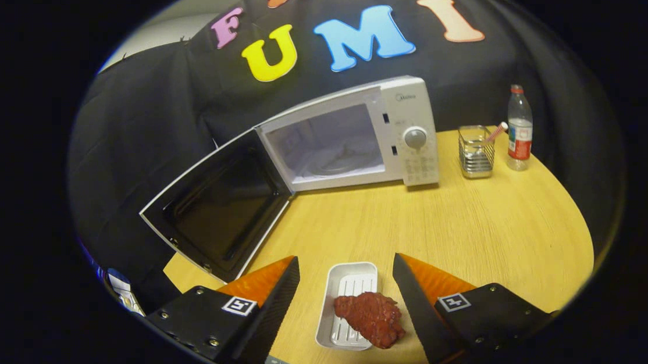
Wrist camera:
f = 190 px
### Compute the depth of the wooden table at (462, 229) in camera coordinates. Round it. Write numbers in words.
Nine inches

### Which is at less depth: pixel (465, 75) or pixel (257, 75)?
Pixel (465, 75)

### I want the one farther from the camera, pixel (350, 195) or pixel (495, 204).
Pixel (350, 195)

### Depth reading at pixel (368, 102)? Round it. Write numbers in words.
Twelve inches

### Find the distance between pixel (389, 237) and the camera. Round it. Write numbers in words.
Eleven inches

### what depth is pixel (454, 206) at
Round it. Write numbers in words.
Eleven inches

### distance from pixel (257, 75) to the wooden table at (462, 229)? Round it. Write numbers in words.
Forty inches

